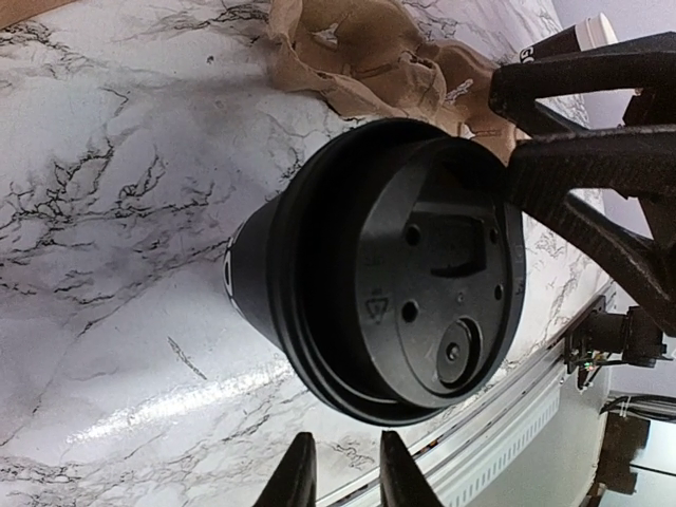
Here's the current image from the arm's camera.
The range from the camera to pixel column 543, row 437 is 39.4 centimeters.
From the lens, pixel column 61, row 201 is about 12.7 centimeters away.
In this image, the depth of pixel column 444, row 462 is roughly 27.3 centimeters.
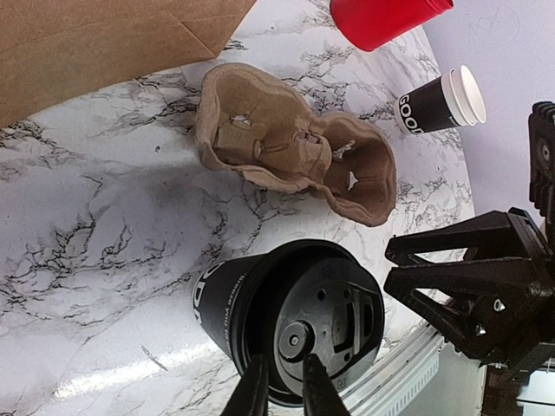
The range from the camera to pixel column 338, row 386 is 12.7 centimeters.
From the lens, pixel column 206, row 259 is about 22.2 centimeters away.
In this image, the depth of pixel column 362, row 263 is roughly 32.6 centimeters.
